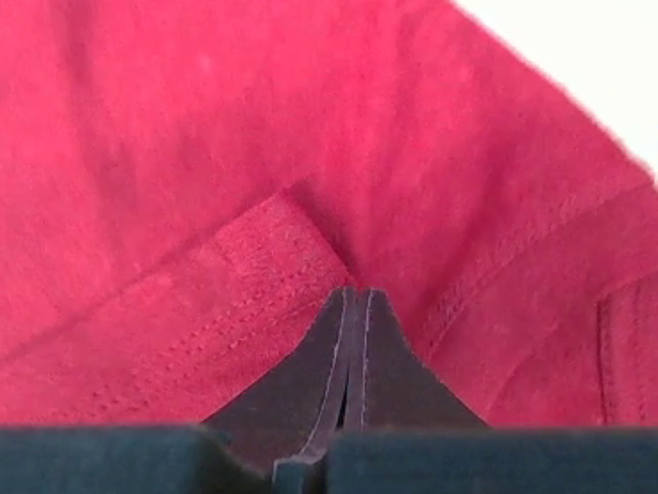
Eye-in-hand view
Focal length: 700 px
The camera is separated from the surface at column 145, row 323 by 17.0 cm.
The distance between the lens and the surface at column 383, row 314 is 12.8 cm.
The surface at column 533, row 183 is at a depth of 15.8 cm.
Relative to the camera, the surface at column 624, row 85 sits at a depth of 16.0 cm.
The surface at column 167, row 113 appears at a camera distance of 16.5 cm.
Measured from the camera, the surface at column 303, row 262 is 16.4 cm away.
